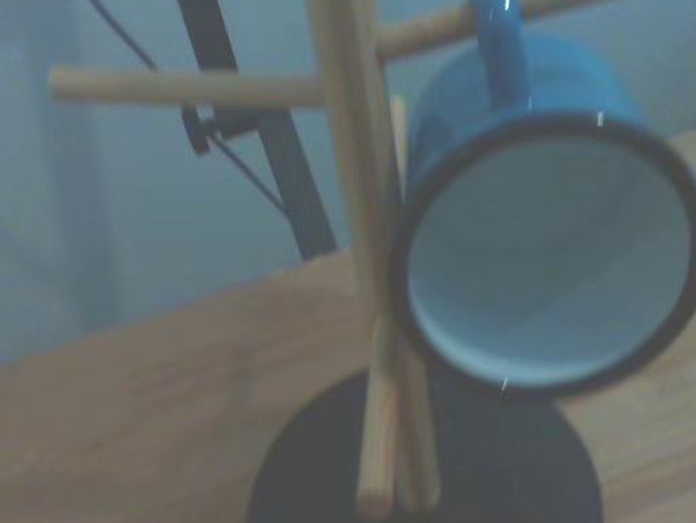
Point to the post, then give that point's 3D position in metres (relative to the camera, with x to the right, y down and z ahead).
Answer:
[356,193], at (0.003, -0.022, 0.271)

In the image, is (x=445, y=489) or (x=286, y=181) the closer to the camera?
(x=445, y=489)

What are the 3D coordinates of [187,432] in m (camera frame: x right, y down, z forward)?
(-0.084, 0.090, 0.442)

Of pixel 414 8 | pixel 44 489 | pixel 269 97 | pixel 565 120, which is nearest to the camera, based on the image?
pixel 565 120

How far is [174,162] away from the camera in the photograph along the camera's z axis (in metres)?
0.80

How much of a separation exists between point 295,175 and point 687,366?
310mm

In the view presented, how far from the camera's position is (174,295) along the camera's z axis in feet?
2.92

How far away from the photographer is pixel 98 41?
2.348 ft

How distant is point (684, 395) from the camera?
0.40 metres

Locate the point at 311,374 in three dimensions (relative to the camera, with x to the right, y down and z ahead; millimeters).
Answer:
(-20, 62, 457)

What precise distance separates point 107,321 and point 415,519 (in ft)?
2.01

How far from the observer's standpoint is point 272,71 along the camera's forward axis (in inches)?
29.73

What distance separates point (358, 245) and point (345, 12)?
3.11 inches

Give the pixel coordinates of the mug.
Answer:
(552, 247)

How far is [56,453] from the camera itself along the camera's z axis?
44.8 cm

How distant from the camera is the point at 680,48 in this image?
0.86 meters

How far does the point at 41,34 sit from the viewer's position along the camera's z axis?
2.311 feet

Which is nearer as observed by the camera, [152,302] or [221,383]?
[221,383]

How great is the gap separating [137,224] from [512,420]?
0.54 metres
